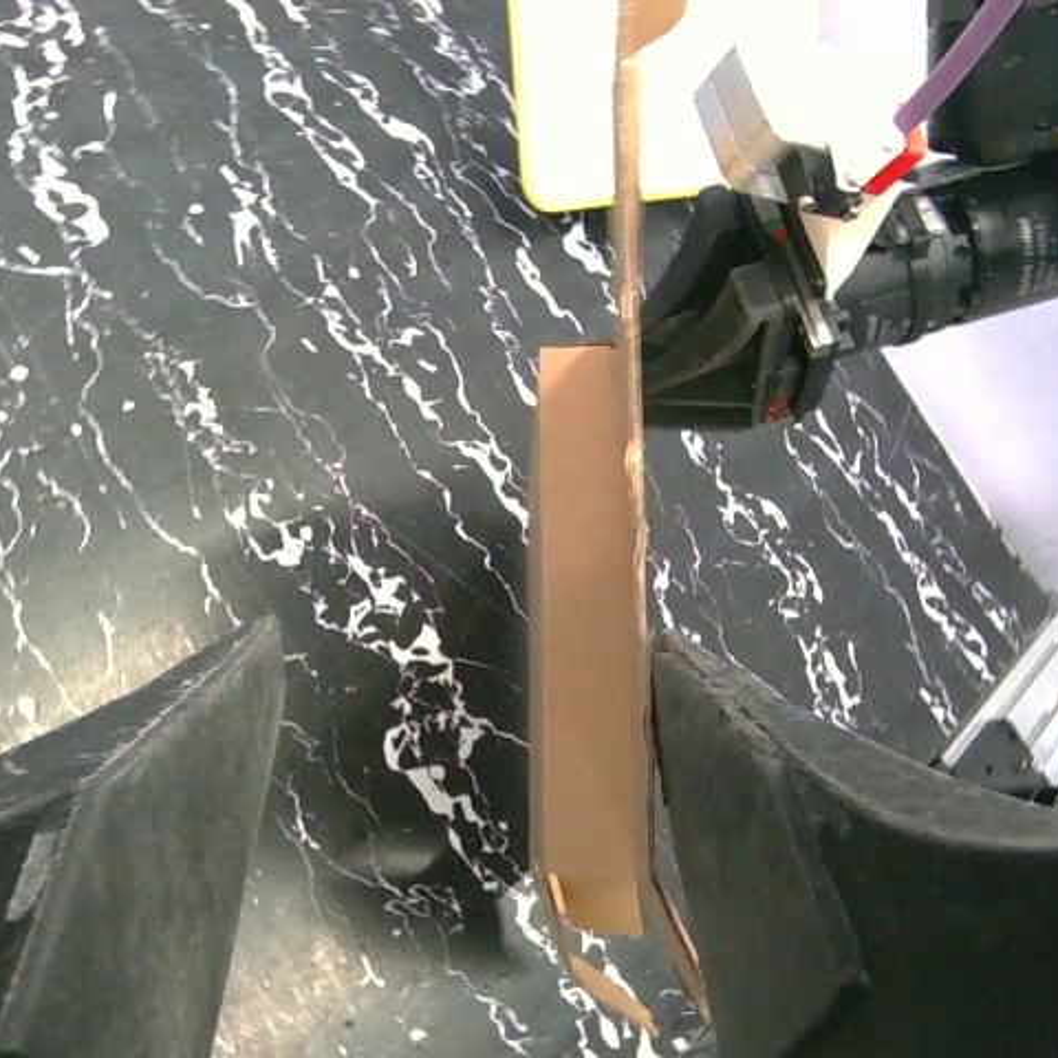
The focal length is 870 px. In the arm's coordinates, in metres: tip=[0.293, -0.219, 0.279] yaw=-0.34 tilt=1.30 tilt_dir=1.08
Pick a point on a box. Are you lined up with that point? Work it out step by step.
Box: at (585, 662)
Where the gripper would land if it went straight down: (181, 789)
Gap right in the picture: about 0.026 m
Gap up in the picture: about 0.000 m
Picture right, in the arm's axes = (cos(yaw), sin(yaw)) = (cos(-0.34), sin(-0.34)) = (0.943, -0.333)
Picture up, in the arm's axes = (-sin(yaw), cos(yaw)) = (0.333, 0.943)
Move = gap right * picture right + gap up * picture up = 0.026 * (0.943, -0.333) + 0.000 * (0.333, 0.943) = (0.025, -0.009) m
New position = tip + move = (0.293, -0.219) + (0.025, -0.009) = (0.318, -0.228) m
Distance to move = sqrt(0.025^2 + (-0.009)^2) = 0.027 m
Lined up (within 0.02 m)? 0.027 >= 0.02, so no
